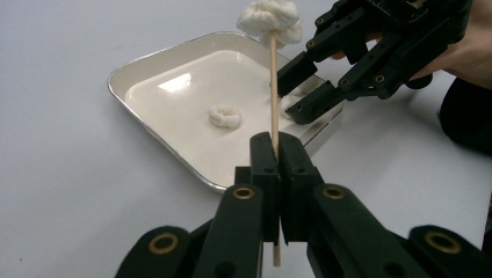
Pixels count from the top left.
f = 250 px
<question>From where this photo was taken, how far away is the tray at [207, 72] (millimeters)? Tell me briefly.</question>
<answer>Somewhere near 239 millimeters.</answer>
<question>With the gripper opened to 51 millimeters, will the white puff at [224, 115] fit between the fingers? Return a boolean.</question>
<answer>True</answer>
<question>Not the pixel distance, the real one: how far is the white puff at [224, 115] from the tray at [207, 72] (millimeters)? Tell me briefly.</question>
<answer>About 67 millimeters, straight-line.</answer>
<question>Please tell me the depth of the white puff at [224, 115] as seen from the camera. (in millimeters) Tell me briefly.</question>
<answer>Estimated at 193 millimeters.</answer>
